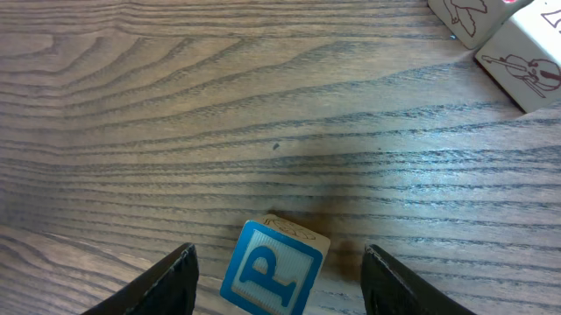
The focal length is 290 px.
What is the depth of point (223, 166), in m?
0.140
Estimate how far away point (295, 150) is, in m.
0.132
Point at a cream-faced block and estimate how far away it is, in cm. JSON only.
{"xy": [474, 17], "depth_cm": 10.7}
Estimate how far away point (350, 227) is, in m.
0.121
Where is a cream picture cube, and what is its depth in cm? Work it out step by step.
Location: (279, 250)
Opposite edges: (234, 252), (312, 284)
Apparent span = sqrt((312 - 234)^2 + (284 - 252)^2) = 84 px
Real span: about 2.9 cm
Distance = focal length * real span / apparent span = 290 * 2.9 / 84 = 10.0 cm
